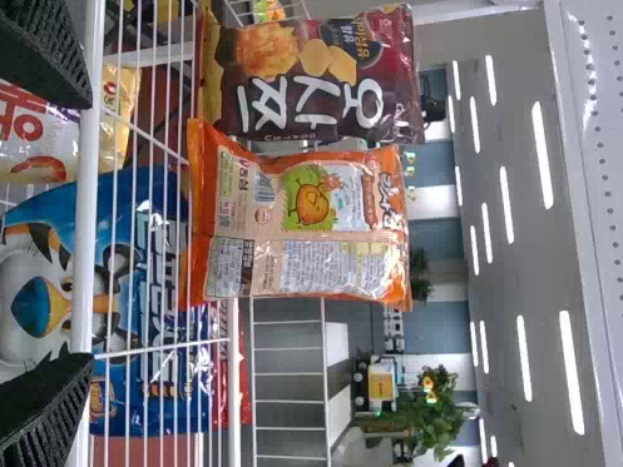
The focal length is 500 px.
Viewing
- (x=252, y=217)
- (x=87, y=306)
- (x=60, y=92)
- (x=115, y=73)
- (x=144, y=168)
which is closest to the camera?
(x=60, y=92)

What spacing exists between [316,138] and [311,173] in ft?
0.211

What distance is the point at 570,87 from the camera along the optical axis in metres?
0.486

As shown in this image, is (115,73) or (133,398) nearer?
(133,398)

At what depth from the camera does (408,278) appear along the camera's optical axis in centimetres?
50.3

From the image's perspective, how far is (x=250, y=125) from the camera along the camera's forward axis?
467 mm

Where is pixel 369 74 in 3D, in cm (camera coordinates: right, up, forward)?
(5.7, 15.8, 49.0)

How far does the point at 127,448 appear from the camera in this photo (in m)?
0.449

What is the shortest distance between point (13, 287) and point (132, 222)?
0.412 feet

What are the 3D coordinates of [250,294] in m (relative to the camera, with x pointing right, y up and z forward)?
(-0.054, -0.054, 0.434)

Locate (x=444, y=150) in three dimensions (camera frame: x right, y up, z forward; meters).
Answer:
(2.268, 1.425, 8.564)

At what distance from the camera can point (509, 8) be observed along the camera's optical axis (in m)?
0.519

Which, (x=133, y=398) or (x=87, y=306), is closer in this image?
(x=87, y=306)

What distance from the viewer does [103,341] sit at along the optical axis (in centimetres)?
46.3

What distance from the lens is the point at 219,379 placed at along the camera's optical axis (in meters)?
0.524

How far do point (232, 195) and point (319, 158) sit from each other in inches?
3.70

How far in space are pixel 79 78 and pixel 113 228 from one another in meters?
0.345

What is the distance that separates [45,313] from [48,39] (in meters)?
0.400

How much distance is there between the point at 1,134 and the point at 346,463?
6121 mm

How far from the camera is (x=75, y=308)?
0.936 feet

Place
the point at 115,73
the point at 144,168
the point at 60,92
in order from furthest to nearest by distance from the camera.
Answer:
the point at 115,73 → the point at 144,168 → the point at 60,92

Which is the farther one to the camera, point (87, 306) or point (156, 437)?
point (156, 437)

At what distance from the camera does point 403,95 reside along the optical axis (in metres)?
0.509
